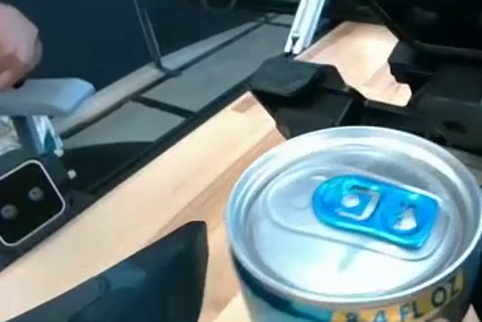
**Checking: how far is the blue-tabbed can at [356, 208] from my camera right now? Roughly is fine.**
Estimated at 100 mm.

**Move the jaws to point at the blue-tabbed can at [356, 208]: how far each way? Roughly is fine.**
You'd go 2 mm right and 14 mm up.

